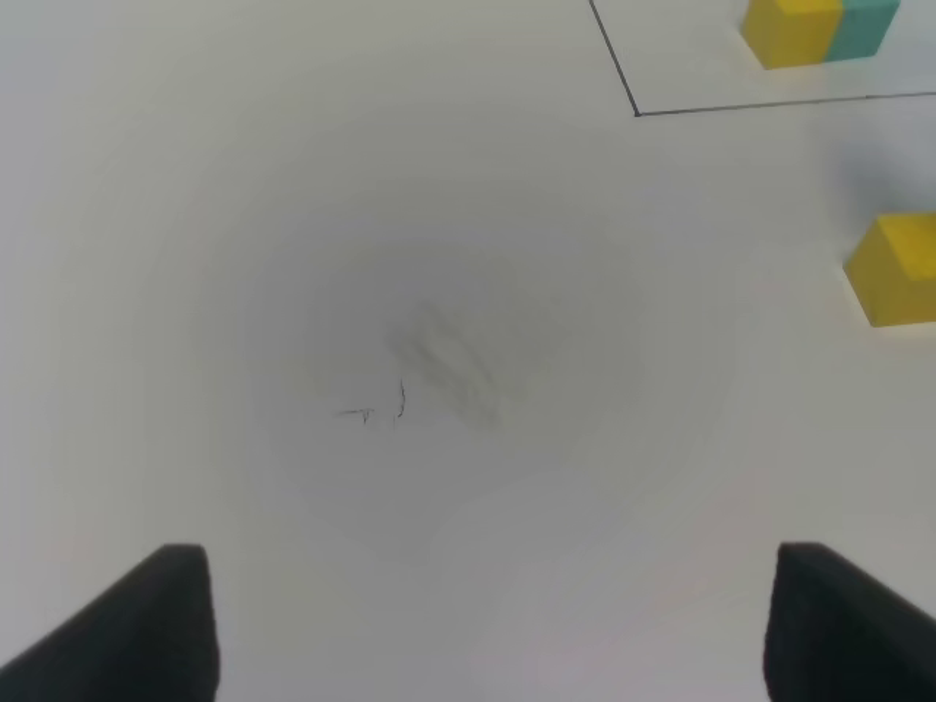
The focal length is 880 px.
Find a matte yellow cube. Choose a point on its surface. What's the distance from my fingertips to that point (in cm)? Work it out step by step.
Where the fingertips would meet: pixel (500, 572), depth ≈ 12.4 cm
Matte yellow cube: pixel (892, 269), depth ≈ 42.0 cm
Forward = object depth − fingertip depth = 42.0 − 12.4 = 29.6 cm
Right of the fingertips ≈ 19.2 cm
Down from the fingertips ≈ -7.1 cm
Straight-line distance = √(forward² + right² + down²) = √(29.6² + 19.2² + (-7.1)²) = 36.0 cm
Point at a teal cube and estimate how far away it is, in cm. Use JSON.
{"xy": [850, 40], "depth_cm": 55.3}
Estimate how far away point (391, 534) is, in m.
0.361
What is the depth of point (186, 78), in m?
0.515
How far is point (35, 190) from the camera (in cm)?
45.7
